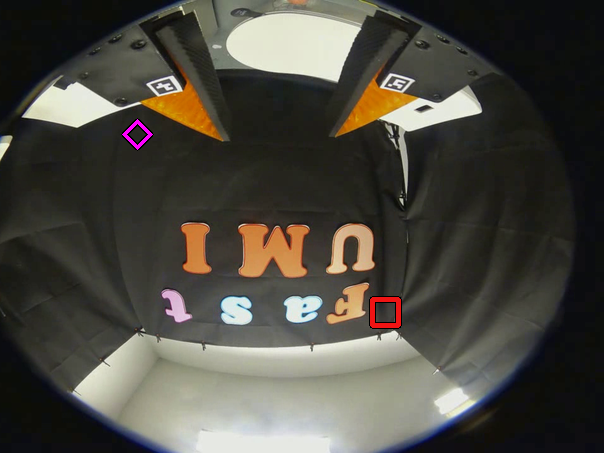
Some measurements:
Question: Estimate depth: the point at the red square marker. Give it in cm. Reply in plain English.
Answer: Depth: 127.5cm.

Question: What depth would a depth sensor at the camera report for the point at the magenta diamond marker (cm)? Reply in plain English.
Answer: The camera is 85.2cm from the point at the magenta diamond marker.

